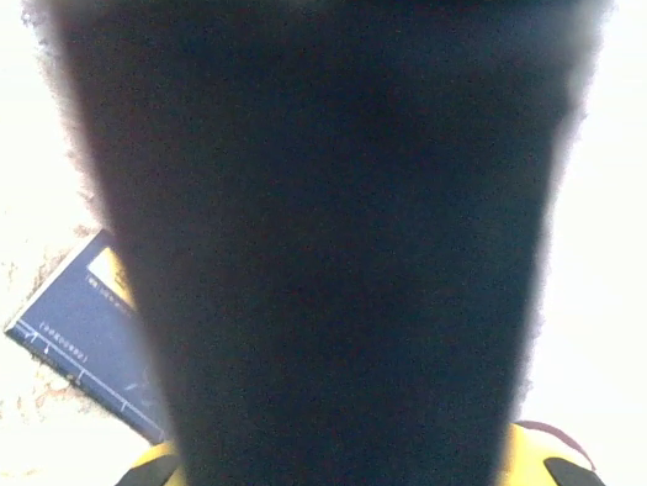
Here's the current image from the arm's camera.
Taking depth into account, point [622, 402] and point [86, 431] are sixty-one centimetres apart.
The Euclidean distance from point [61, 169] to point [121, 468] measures thirty centimetres.
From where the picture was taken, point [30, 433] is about thirty-eight centimetres away.
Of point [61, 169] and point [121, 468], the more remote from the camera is point [61, 169].
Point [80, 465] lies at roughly forty centimetres from the camera.
